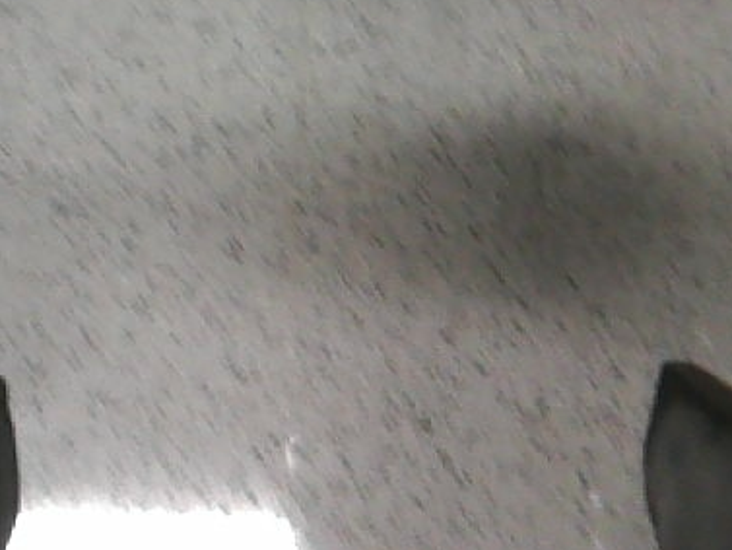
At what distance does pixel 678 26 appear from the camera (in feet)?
0.997

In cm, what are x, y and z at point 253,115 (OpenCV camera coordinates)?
(-3.5, -5.0, 29.7)

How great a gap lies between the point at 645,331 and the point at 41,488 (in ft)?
0.619

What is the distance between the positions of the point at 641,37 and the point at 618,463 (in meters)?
0.132

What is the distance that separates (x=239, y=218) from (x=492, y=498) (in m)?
0.114

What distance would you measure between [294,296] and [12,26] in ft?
0.404

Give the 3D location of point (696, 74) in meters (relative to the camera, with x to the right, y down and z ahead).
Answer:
(0.105, -0.064, 0.304)

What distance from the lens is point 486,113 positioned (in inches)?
11.82

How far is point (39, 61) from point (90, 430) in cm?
11.5

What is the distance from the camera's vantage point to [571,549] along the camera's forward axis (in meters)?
0.298

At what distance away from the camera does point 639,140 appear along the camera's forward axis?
30.2 cm

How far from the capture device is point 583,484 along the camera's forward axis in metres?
0.299

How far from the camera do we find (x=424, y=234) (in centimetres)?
29.8

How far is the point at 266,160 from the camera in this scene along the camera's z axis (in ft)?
0.973

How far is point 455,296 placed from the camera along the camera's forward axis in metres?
0.298

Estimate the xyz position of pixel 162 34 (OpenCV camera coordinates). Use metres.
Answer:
(-0.065, -0.076, 0.296)

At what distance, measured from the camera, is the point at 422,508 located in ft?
0.973
